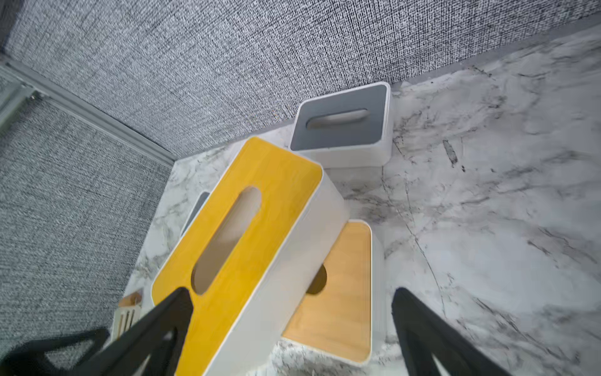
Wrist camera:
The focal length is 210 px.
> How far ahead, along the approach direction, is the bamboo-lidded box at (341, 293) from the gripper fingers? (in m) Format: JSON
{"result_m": 0.089}
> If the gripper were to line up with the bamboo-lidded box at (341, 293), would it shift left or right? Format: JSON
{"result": "right"}
